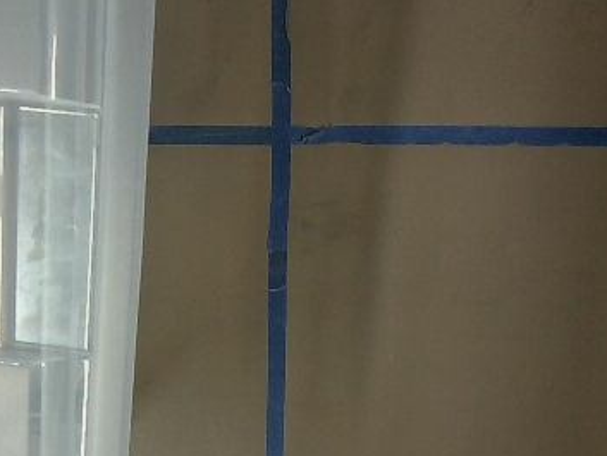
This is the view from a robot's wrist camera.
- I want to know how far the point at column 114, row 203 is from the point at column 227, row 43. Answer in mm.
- about 180 millimeters
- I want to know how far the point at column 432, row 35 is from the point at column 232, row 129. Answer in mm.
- about 112 millimeters
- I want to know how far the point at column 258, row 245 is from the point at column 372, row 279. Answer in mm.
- about 65 millimeters
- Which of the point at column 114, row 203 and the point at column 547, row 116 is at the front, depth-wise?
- the point at column 114, row 203
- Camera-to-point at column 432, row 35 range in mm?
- about 417 millimeters
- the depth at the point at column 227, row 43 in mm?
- about 413 millimeters
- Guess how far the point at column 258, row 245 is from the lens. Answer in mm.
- about 434 millimeters
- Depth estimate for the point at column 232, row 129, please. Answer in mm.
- about 422 millimeters
